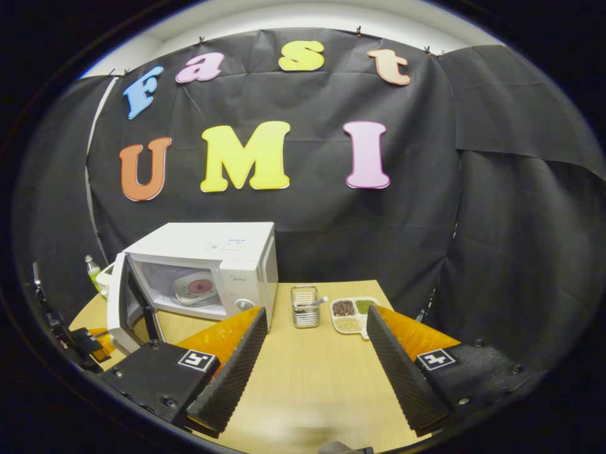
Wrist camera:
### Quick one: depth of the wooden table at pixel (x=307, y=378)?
33.1 cm.

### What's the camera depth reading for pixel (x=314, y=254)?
85.9 cm.

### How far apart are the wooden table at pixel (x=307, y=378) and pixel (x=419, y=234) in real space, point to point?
78.9 cm.

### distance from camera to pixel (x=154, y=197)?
71.7 cm.

